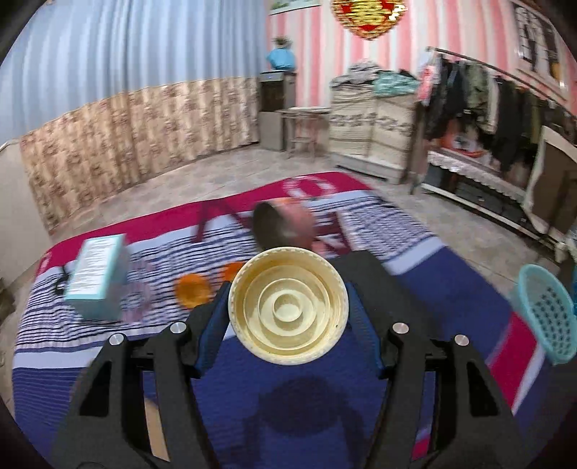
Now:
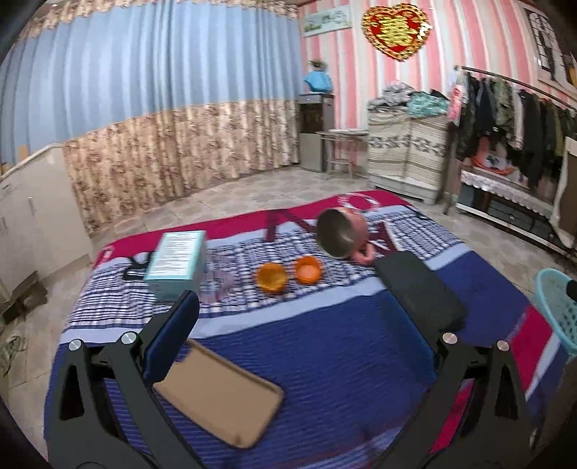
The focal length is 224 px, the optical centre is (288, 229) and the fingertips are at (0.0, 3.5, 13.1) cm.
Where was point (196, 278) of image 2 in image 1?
[111, 295]
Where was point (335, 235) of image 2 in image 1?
[273, 232]
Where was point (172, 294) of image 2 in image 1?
[92, 313]
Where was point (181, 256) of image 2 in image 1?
[97, 269]
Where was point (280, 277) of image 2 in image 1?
[201, 290]
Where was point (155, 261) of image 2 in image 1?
[74, 275]
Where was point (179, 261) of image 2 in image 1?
[94, 275]
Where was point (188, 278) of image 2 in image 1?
[99, 297]
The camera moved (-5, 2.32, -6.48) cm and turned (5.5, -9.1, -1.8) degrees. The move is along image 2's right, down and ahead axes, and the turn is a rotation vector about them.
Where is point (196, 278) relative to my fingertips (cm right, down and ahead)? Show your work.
Same point in image 1: (111, 295)
Lens distortion: too large to triangulate
Estimated depth ≈ 27.2 cm
Right of the camera ≈ -12.1 cm
Down from the camera ≈ 6.5 cm
Offset = (right, down, depth) - fingertips = (-12.1, 6.5, 27.2) - (0.0, 3.5, 13.1) = (-12.1, 3.0, 14.1) cm
Would closing now pinch that exact spot? no
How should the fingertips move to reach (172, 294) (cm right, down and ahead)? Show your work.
Same point in image 1: (92, 313)
Lens distortion: too large to triangulate
Estimated depth ≈ 26.1 cm
Right of the camera ≈ -15.5 cm
Down from the camera ≈ 8.7 cm
Offset = (right, down, depth) - fingertips = (-15.5, 8.7, 26.1) - (0.0, 3.5, 13.1) = (-15.5, 5.2, 13.0) cm
Would closing now pinch that exact spot? no
